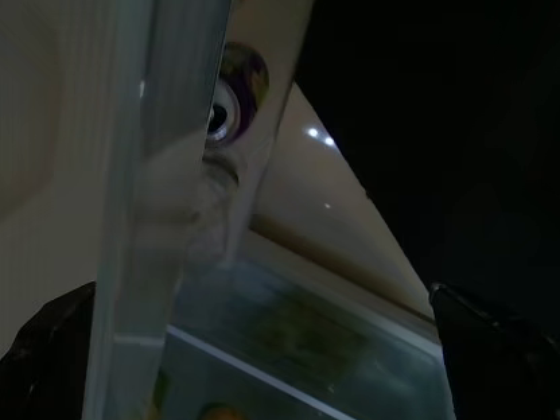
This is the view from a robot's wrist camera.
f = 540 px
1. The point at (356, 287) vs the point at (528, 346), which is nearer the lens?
point at (528, 346)
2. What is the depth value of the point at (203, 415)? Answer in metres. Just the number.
0.594
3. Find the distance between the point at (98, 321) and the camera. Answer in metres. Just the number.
0.099
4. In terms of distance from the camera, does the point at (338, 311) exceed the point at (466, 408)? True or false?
True.
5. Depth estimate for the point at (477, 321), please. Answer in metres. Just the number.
0.092
